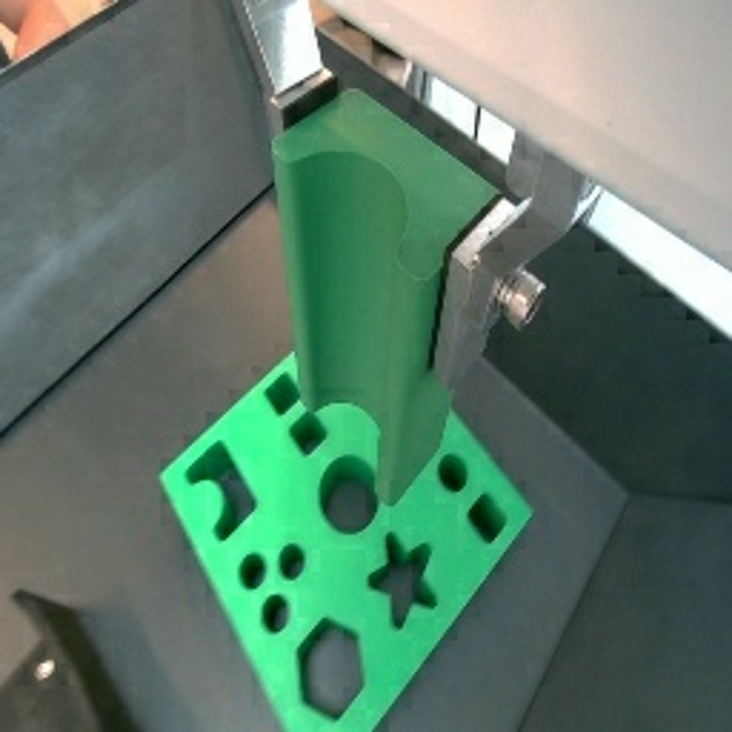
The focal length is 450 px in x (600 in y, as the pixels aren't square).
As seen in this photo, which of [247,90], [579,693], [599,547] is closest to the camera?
[579,693]

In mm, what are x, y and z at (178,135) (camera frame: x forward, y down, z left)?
(527, -205, 213)

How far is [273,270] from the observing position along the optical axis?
53.9 cm

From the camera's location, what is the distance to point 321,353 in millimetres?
182

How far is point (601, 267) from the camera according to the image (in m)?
0.37

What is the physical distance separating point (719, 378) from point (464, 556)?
0.22 meters

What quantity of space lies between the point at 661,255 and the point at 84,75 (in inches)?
27.00

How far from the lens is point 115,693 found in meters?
0.37

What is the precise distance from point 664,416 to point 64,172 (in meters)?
0.61

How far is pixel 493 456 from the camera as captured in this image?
44.9 centimetres

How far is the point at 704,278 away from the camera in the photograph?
52.8 centimetres

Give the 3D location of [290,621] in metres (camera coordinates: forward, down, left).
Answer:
(0.345, 0.150, 0.052)

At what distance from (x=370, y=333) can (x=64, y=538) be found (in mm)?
400

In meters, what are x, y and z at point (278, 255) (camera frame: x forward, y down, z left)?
(0.548, -0.101, 0.097)

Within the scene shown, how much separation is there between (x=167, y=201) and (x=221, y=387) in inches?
7.33

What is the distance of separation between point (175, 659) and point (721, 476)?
475 millimetres

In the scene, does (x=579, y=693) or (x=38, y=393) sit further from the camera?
(x=38, y=393)

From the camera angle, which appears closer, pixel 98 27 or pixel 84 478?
pixel 84 478

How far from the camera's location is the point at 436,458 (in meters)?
0.40

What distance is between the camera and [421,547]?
373 millimetres

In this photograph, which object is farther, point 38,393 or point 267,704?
point 38,393

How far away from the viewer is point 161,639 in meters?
0.39

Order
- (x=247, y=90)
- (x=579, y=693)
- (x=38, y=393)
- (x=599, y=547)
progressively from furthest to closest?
(x=247, y=90)
(x=38, y=393)
(x=599, y=547)
(x=579, y=693)
